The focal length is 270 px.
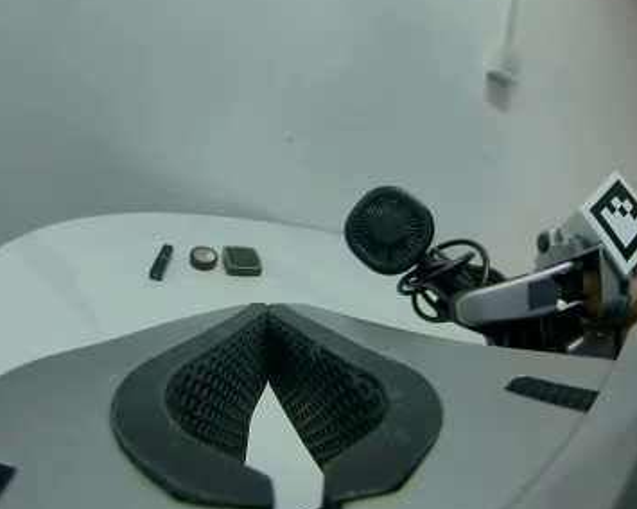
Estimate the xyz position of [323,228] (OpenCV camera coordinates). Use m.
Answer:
(0.015, -0.068, 0.738)

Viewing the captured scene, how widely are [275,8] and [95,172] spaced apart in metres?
0.602

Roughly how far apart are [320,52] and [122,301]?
0.616m

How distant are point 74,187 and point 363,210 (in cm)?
73.8

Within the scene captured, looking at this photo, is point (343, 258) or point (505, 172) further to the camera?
point (505, 172)

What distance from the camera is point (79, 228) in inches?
14.85

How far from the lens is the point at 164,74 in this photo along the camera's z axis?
1.426ft

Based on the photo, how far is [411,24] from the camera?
499mm

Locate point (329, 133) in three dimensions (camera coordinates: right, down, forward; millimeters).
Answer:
(34, -281, 600)

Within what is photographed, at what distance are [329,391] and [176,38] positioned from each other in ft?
2.161

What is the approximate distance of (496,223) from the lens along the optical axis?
885 mm

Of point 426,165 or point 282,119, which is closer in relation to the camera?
point 282,119

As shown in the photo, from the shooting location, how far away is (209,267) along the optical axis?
44.7 centimetres

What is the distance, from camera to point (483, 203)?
826 millimetres

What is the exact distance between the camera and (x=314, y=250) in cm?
64.7

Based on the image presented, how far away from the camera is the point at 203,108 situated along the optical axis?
1.637 ft

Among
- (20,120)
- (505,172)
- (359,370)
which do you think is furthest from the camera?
(505,172)

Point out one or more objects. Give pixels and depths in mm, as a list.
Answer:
- dryer (392, 228): 221 mm
